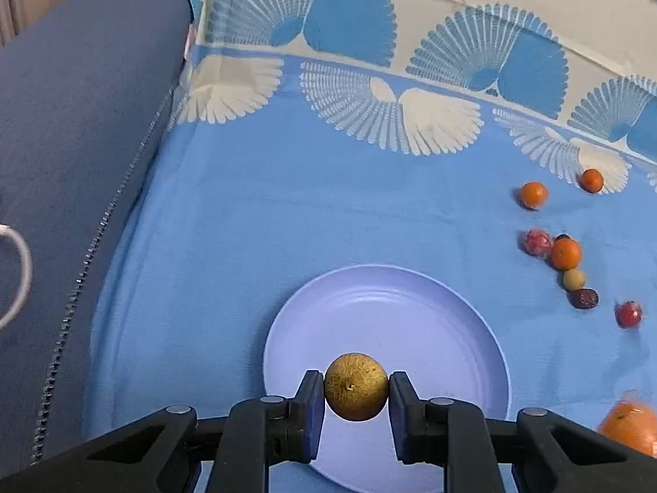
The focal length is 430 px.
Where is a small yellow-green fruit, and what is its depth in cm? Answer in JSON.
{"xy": [357, 380], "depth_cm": 13.4}
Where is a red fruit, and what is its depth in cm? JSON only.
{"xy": [629, 315], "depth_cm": 42.1}
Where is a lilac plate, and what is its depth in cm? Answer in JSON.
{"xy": [392, 315], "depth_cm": 36.9}
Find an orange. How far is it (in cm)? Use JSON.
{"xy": [532, 195], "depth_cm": 49.5}
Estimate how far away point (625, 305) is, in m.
0.43
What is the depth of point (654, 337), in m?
0.43
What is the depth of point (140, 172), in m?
0.39
